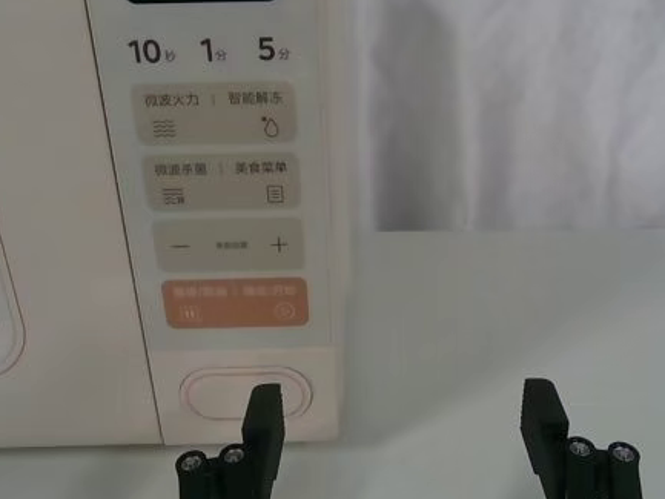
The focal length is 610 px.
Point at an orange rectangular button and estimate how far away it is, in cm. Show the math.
Position in the image: (271, 301)
Endpoints: (165, 304), (307, 301)
Apparent span = √((307 − 165)² + (304 − 301)²) = 142 px
Real span ≈ 5.9 cm
Depth = focal length × real span ÷ apparent span = 610 × 5.9 ÷ 142 = 25.3 cm
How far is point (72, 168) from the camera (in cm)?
22.6
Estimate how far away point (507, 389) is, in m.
0.331
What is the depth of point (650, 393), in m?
0.327
